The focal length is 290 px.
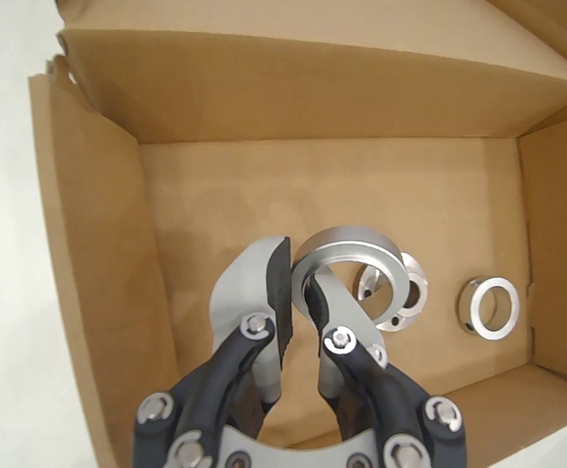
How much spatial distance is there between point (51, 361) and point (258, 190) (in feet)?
0.514

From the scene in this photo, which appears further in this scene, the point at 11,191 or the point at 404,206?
the point at 404,206

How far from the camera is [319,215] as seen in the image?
0.193m

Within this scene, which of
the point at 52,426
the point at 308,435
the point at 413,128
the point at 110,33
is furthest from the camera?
the point at 413,128

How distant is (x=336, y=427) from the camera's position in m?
0.185

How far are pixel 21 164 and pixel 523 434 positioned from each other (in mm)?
345

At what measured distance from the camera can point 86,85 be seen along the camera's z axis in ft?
0.427

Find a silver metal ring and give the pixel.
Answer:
[349,251]

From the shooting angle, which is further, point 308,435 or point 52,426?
point 308,435

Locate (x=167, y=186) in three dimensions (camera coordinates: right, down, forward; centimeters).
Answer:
(-6.7, -2.8, 17.2)

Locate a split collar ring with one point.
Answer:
[489, 307]

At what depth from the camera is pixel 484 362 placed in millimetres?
216

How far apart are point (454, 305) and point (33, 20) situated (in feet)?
1.083

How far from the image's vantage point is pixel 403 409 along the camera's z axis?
0.061 metres

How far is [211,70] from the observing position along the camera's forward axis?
13.6 cm

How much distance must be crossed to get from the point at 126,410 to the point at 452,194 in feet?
0.809

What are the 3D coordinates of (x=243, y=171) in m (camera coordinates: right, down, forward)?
(-0.025, -0.038, 0.183)

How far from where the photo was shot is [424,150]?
215 millimetres

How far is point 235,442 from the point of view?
56 millimetres
